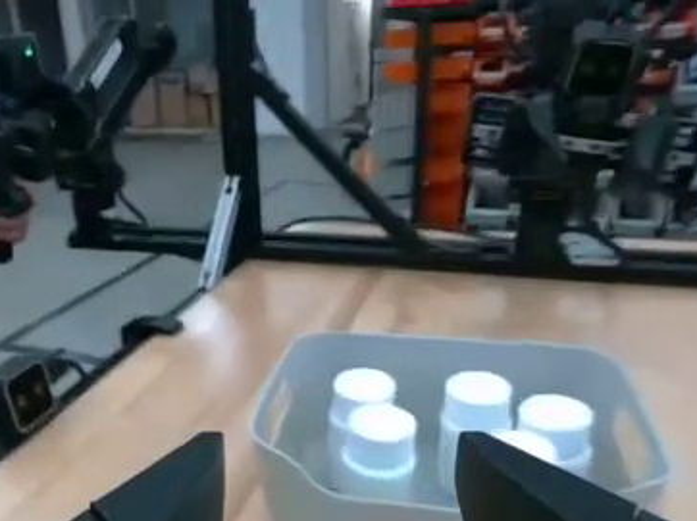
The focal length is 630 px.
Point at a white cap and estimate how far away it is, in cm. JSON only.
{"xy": [380, 443], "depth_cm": 31.4}
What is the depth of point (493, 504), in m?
0.090
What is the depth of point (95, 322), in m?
2.945
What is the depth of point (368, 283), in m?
0.726
